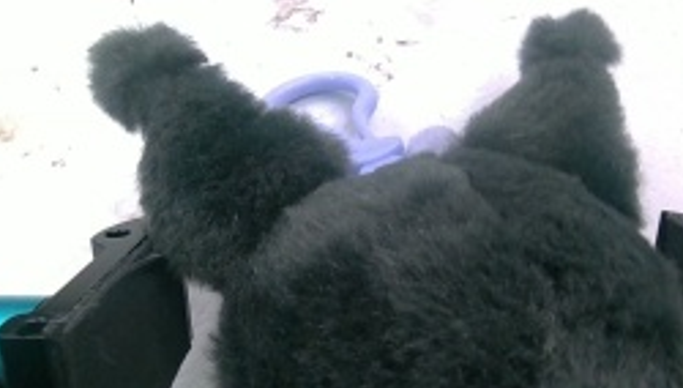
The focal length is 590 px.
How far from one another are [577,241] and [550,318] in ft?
0.034

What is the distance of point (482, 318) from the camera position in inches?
2.71

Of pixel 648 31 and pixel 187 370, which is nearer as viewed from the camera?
pixel 187 370

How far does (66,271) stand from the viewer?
123mm

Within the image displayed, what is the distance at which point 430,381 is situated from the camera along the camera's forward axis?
0.067m

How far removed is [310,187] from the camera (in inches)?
3.72

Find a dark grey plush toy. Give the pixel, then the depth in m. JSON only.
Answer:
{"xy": [427, 348], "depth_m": 0.068}

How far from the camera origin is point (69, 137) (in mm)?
141

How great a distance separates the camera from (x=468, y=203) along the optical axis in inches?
3.08

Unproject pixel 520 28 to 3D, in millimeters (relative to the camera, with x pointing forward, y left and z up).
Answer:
(156, -47, 43)

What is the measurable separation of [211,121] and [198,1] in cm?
8.1

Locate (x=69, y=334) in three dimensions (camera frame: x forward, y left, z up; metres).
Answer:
(0.066, 0.031, -0.016)

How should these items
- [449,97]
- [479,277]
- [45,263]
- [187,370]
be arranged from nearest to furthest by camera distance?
[479,277]
[187,370]
[45,263]
[449,97]

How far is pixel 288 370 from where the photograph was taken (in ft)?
0.235

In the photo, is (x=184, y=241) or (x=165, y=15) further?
(x=165, y=15)

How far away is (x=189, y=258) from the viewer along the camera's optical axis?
0.259 feet

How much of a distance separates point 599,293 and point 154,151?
0.210ft

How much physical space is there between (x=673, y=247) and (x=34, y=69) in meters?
0.148

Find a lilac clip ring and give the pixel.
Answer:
(337, 107)
